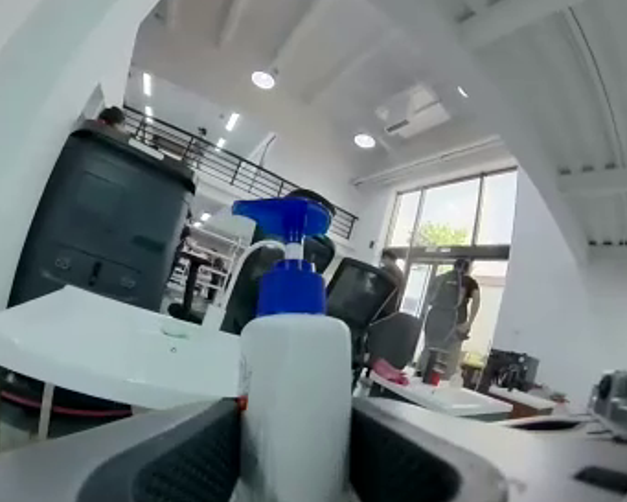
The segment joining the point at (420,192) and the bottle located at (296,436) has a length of 769.3 centimeters.
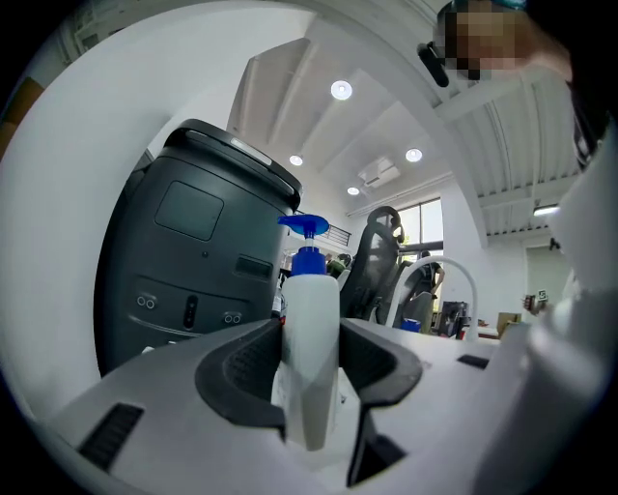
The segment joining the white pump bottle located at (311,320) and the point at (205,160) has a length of 47.9 centimeters.
